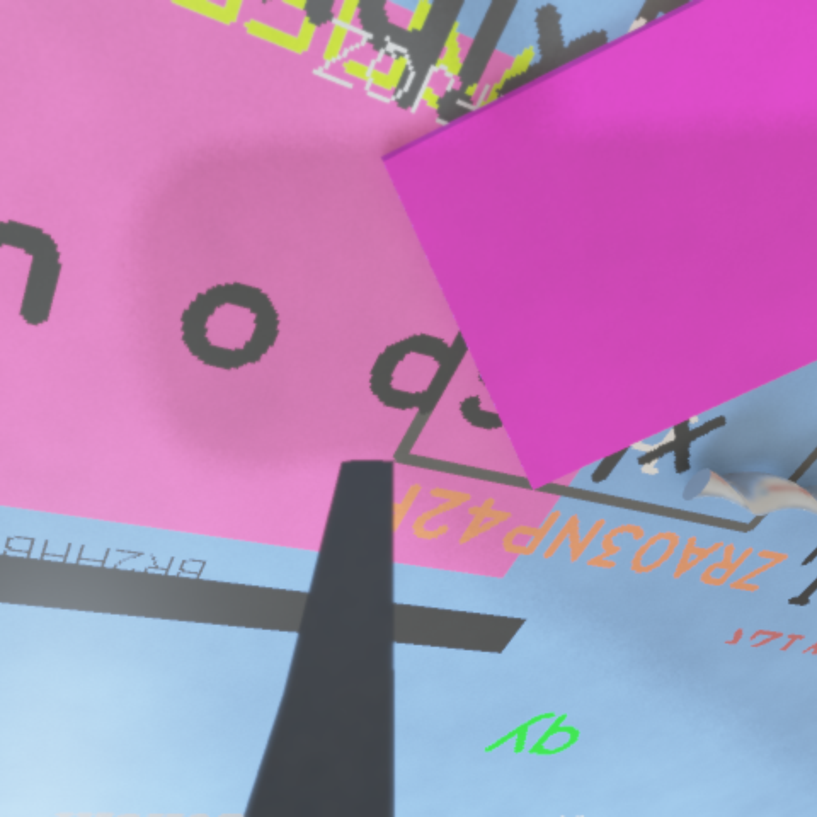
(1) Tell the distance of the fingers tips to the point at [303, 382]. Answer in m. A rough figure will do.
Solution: 0.08
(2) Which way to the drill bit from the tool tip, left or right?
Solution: right
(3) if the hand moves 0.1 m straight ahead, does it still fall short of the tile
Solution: No.
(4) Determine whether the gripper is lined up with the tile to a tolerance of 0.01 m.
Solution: No.
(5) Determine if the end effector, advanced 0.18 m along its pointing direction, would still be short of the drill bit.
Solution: No.
